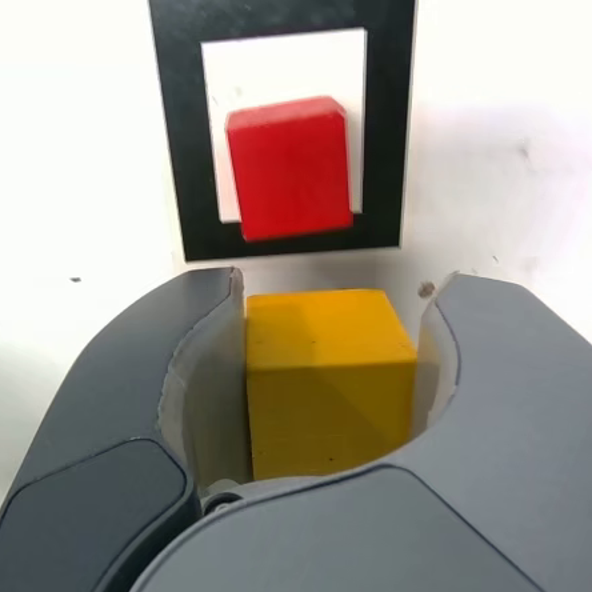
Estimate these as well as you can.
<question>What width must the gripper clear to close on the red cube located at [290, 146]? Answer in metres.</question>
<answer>To grasp the red cube located at [290, 146], the gripper must open about 0.038 m.</answer>
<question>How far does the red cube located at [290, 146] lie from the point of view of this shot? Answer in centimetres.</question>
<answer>The distance from the camera to the red cube located at [290, 146] is 17.4 cm.</answer>
